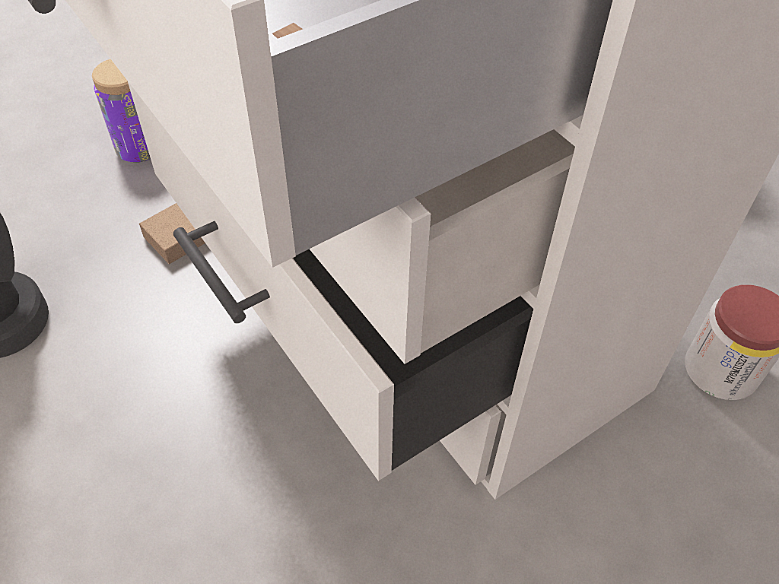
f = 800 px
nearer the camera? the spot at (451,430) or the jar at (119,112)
The spot at (451,430).

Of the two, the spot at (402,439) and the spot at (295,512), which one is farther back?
The spot at (295,512).

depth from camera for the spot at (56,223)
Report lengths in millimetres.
985 mm.

